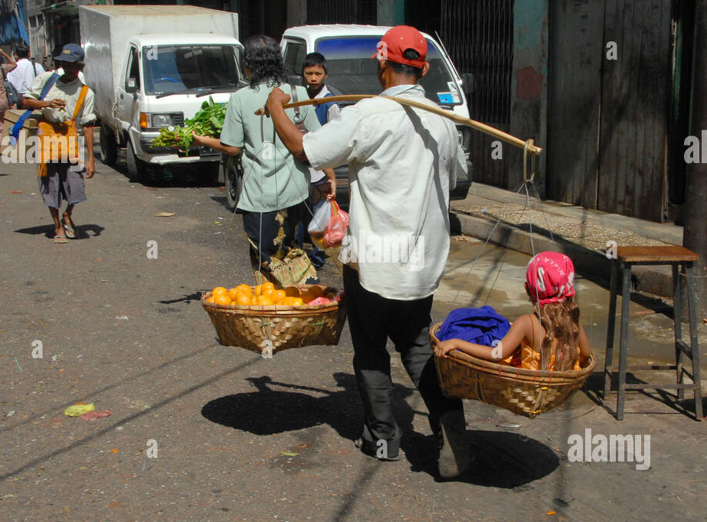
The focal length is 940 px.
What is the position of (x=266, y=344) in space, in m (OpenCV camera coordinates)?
(-0.40, 0.38, 4.26)

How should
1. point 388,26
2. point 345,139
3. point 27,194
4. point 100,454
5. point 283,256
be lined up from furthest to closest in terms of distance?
point 388,26 > point 27,194 > point 283,256 > point 100,454 > point 345,139

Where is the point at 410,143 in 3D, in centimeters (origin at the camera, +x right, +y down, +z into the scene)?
(25, -50, 402)

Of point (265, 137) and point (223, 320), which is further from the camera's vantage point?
point (265, 137)

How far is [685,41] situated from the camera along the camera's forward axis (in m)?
9.81

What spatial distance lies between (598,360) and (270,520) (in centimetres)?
302

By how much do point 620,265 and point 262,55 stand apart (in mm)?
2464

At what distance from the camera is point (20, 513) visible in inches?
157

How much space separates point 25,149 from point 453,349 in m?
6.75

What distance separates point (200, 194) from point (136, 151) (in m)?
1.43

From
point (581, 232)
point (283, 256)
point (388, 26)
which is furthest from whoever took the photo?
point (388, 26)

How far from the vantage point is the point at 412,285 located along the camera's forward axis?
13.3 feet

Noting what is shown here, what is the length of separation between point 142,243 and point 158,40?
18.6ft

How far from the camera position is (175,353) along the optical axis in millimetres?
6225

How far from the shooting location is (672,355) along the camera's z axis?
6345mm

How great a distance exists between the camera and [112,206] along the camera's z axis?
477 inches

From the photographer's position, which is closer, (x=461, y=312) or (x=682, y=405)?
(x=461, y=312)

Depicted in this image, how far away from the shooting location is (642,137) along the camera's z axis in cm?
1031

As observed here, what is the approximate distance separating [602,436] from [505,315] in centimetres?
235

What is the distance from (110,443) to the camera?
4748mm

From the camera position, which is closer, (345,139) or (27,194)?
(345,139)

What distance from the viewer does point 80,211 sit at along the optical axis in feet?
38.5

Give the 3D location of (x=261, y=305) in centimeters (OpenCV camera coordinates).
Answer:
(-42, 20, 435)
